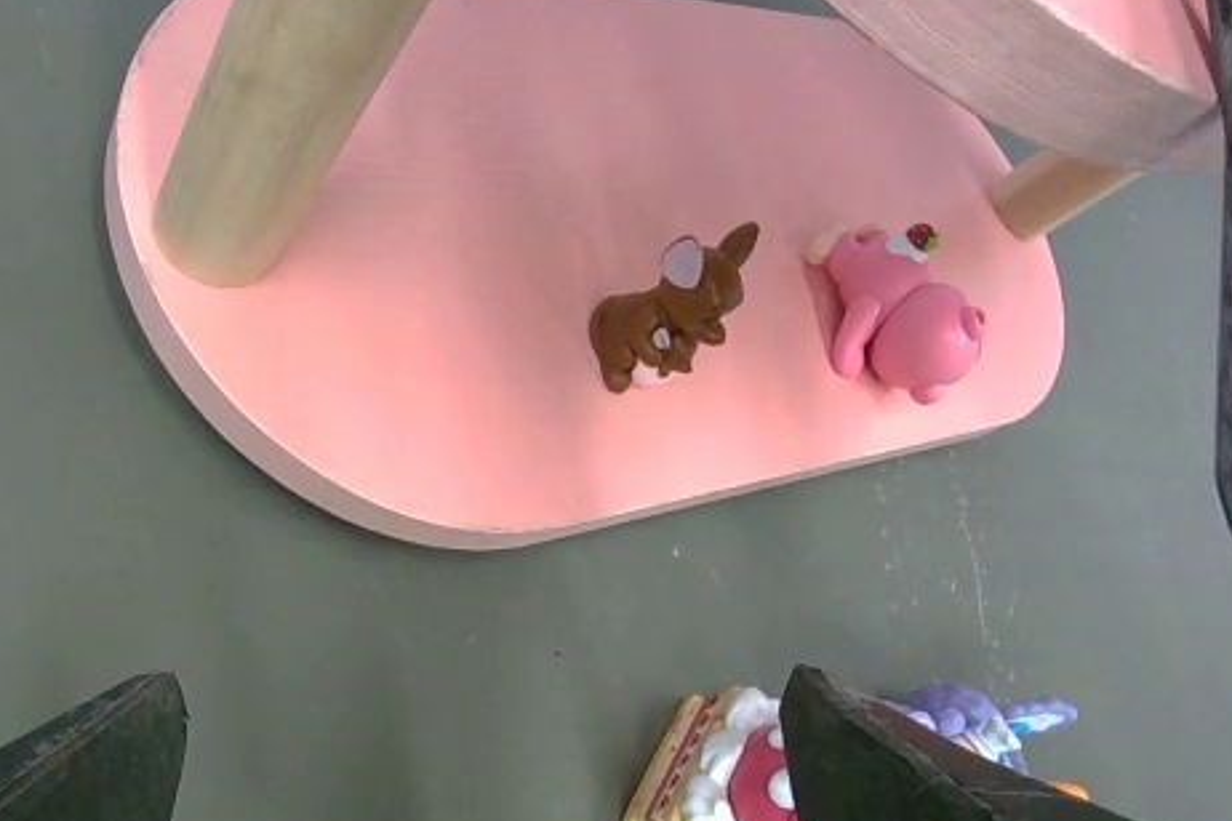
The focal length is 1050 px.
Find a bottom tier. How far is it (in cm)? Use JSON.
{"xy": [556, 129], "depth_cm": 31.4}
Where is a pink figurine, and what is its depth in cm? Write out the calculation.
Location: (913, 329)
Edge pixels: (887, 235), (919, 399)
Apparent size = sqrt((919 - 887)^2 + (399 - 235)^2) = 167 px
Physical size: about 5.5 cm
Depth = focal length * physical size / apparent size = 1050 * 5.5 / 167 = 34.6 cm
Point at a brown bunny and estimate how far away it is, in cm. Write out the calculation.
Location: (652, 329)
Edge pixels: (604, 370), (757, 244)
Apparent size = sqrt((757 - 604)^2 + (370 - 244)^2) = 198 px
Physical size: about 5.1 cm
Depth = focal length * physical size / apparent size = 1050 * 5.1 / 198 = 27.0 cm
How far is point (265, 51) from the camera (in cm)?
18.1
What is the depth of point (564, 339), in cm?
29.1
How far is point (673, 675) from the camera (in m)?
0.312
